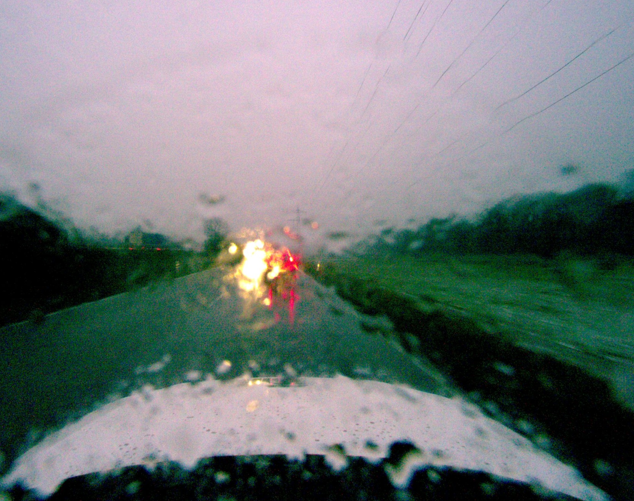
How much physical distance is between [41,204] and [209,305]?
1038 centimetres

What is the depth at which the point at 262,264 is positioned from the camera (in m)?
17.2

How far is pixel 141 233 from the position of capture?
61002 millimetres

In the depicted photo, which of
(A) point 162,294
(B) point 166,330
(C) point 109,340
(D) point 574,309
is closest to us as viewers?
(C) point 109,340

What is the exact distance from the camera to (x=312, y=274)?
2119cm

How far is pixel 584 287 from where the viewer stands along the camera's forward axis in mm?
36442

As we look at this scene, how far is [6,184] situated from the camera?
12183 millimetres

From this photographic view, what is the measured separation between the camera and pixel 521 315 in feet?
75.2

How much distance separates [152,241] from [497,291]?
56372 mm

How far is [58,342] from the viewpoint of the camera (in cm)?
540

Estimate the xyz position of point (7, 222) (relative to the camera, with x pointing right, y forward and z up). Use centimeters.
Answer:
(-1279, 1236, 113)

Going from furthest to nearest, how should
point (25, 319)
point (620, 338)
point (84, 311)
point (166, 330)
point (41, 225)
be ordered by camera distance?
point (620, 338)
point (41, 225)
point (84, 311)
point (25, 319)
point (166, 330)

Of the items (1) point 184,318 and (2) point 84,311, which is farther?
(2) point 84,311

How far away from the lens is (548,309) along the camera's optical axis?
25053 millimetres

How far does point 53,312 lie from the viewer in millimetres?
8111

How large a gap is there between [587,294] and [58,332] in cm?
3764

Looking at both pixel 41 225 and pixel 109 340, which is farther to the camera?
pixel 41 225

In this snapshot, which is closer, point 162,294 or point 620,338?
point 162,294

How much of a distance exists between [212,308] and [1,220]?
1022 centimetres

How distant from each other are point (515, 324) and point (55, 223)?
80.8 feet

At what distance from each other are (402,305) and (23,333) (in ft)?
27.5

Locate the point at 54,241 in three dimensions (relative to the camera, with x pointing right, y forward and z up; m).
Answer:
(-11.76, 13.67, 0.38)

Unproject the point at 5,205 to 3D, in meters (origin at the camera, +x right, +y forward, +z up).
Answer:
(-13.27, 12.71, 1.88)
